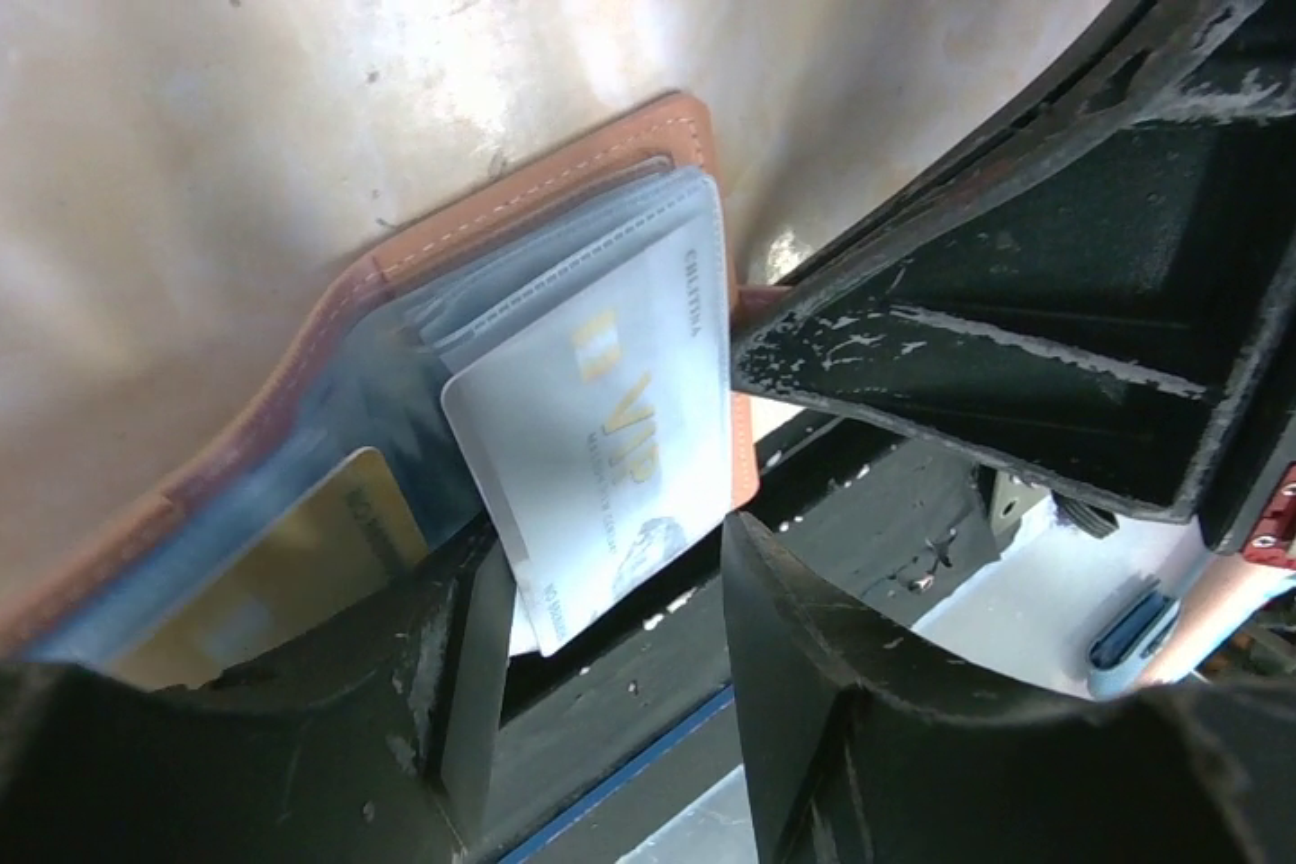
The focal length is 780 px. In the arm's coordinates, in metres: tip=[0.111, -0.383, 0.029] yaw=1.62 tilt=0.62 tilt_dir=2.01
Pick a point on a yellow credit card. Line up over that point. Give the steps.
Yellow credit card: at (344, 544)
Where the gripper would land: (603, 521)
Error right in the image ~ -0.046 m
Error up in the image ~ 0.013 m (measured in the arm's xy plane; from this camera angle, the point appears below the landing spot)
Image right, in the arm's axes = (cos(yaw), sin(yaw)) = (cos(1.62), sin(1.62)) = (-0.049, 0.999)
Image up, in the arm's axes = (-sin(yaw), cos(yaw)) = (-0.999, -0.049)
Move = error right * image right + error up * image up = -0.046 * (-0.049, 0.999) + 0.013 * (-0.999, -0.049) = (-0.011, -0.047) m
New position = tip + move = (0.111, -0.383) + (-0.011, -0.047) = (0.100, -0.430) m
Length of the move = sqrt((-0.011)**2 + (-0.047)**2) = 0.048 m
Lined up already (within 0.02 m)? 0.048 >= 0.02, so no
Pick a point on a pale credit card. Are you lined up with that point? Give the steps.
Pale credit card: at (587, 409)
Where the gripper would land: (603, 521)
Error right in the image ~ -0.004 m
Error up in the image ~ 0.028 m
Image right, in the arm's axes = (cos(yaw), sin(yaw)) = (cos(1.62), sin(1.62)) = (-0.049, 0.999)
Image up, in the arm's axes = (-sin(yaw), cos(yaw)) = (-0.999, -0.049)
Move = error right * image right + error up * image up = -0.004 * (-0.049, 0.999) + 0.028 * (-0.999, -0.049) = (-0.028, -0.005) m
New position = tip + move = (0.111, -0.383) + (-0.028, -0.005) = (0.083, -0.388) m
Length of the move = sqrt((-0.028)**2 + (-0.005)**2) = 0.028 m
Lined up (within 0.02 m)? 0.028 >= 0.02, so no
